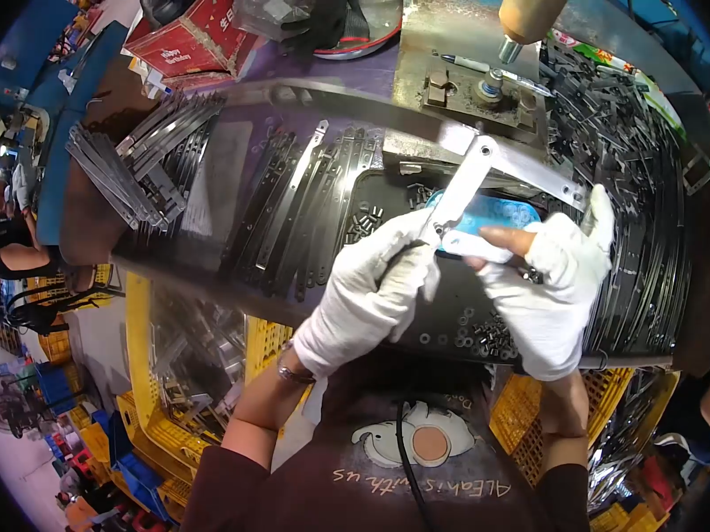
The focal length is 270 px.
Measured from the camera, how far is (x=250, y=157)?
0.398 m

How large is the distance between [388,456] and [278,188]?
14.63 inches

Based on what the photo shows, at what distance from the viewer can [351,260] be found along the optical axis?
17.0cm

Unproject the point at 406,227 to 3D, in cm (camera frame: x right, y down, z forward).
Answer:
(3.0, -2.2, 15.8)

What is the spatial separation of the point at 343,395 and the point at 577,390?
11.62 inches

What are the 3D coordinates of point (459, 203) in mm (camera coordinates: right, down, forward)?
(59, -35, 144)

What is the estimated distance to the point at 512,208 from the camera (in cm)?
27.8

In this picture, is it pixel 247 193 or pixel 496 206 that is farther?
pixel 247 193

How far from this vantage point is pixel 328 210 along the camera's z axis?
1.230 ft

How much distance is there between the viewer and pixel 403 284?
0.547ft

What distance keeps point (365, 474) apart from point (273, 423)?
0.444ft

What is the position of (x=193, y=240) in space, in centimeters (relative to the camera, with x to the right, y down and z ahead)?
(-28.1, -4.3, 41.5)

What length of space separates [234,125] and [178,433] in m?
0.906

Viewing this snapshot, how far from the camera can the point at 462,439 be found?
0.228 metres

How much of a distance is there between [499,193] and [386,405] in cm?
28.1

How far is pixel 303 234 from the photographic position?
0.379 meters

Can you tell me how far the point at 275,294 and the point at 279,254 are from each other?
6.1 cm

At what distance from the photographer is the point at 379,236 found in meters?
0.165

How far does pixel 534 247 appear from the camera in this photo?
12.4cm
